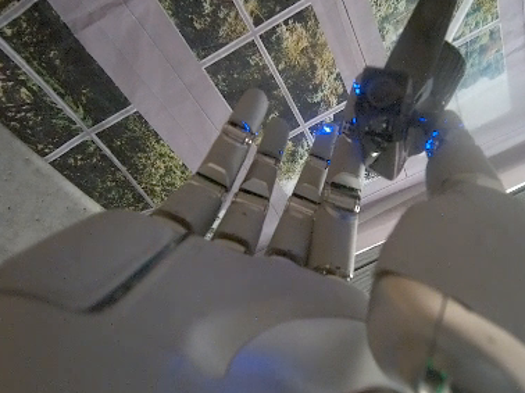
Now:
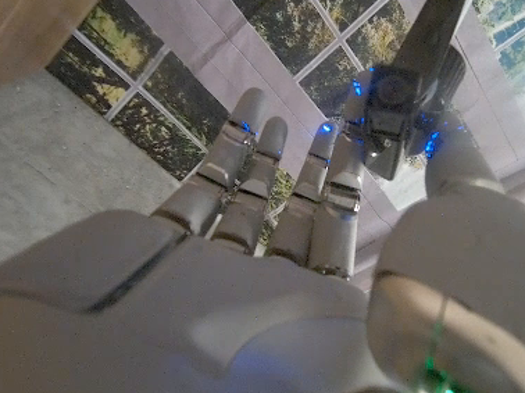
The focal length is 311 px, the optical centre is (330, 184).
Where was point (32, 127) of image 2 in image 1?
out of view
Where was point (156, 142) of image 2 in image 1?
[11, 105]
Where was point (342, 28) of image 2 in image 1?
[256, 23]
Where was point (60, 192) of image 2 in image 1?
out of view
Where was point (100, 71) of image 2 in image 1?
out of view
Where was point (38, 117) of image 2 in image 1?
out of view
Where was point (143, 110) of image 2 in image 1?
out of view
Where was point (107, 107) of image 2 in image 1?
out of view
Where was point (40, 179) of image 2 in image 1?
out of view
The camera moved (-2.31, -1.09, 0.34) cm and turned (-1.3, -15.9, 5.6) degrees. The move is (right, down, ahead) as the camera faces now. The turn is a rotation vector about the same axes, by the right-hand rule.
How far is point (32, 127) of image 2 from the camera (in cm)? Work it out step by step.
Same point in image 1: out of view, so can't triangulate
Depth ≈ 53.7 cm
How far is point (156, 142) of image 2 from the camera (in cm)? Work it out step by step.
Same point in image 1: (11, 105)
Lens distortion: small, but non-square pixels can throw off triangulation
Depth ≈ 69.6 cm
